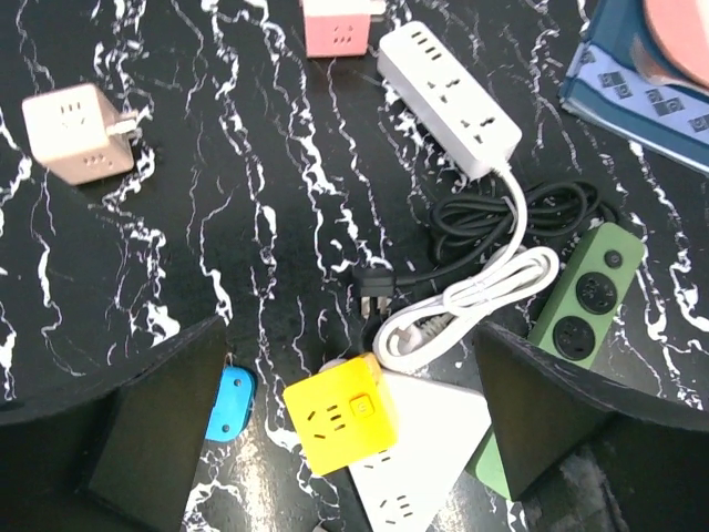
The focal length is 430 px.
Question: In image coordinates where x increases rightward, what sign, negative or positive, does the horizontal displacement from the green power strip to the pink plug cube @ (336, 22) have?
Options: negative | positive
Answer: negative

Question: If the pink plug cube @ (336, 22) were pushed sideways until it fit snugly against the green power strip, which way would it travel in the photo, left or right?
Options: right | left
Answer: right

